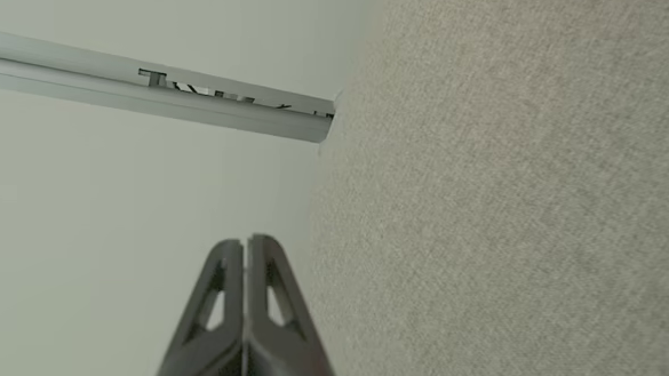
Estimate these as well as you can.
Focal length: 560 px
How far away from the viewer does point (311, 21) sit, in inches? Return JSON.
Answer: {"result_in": 27.0}
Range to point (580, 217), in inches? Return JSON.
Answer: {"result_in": 8.1}
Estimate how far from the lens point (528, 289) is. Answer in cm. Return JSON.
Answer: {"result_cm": 22.1}
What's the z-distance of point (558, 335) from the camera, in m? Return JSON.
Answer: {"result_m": 0.202}
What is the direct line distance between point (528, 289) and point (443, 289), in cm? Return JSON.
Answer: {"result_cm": 5.6}
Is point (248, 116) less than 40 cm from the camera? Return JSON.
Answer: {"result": false}
